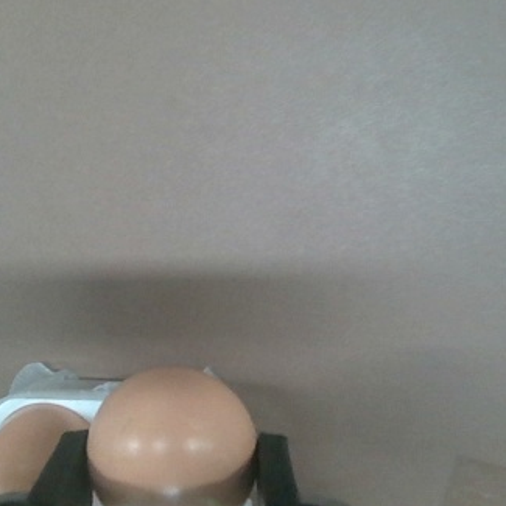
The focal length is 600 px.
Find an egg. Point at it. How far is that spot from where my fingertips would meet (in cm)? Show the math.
Where the fingertips would meet: pixel (177, 470), depth: about 16.4 cm
Egg: pixel (173, 436), depth: about 13.4 cm
Forward = object depth - fingertip depth = 13.4 - 16.4 = -3.0 cm
Right of the fingertips: about 0.1 cm
Down from the fingertips: about -1.9 cm
Straight-line distance = sqrt(forward^2 + right^2 + down^2) = sqrt((-3.0)^2 + 0.1^2 + (-1.9)^2) = 3.6 cm
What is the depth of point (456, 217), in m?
0.239
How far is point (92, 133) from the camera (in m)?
0.251
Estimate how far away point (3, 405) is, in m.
0.218
